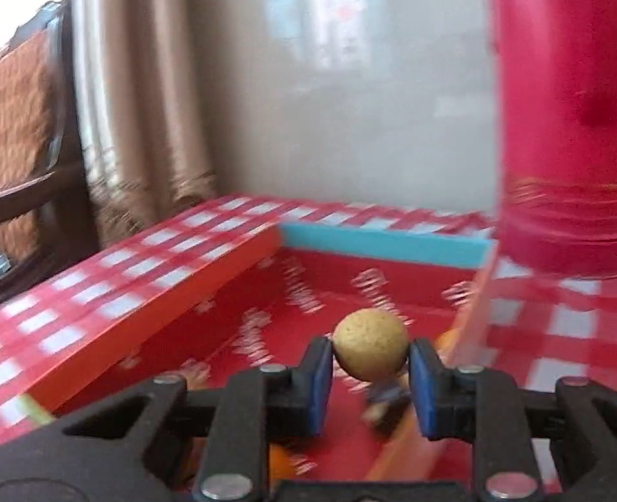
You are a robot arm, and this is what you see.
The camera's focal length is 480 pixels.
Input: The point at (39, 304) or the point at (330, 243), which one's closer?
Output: I'd say the point at (330, 243).
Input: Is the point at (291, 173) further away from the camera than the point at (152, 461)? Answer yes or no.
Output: yes
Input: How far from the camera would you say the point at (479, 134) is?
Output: Estimated at 19.2 inches.
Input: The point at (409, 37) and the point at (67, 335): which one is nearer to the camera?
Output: The point at (67, 335) is closest.
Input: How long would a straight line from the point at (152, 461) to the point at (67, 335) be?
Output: That's roughly 13.1 inches.
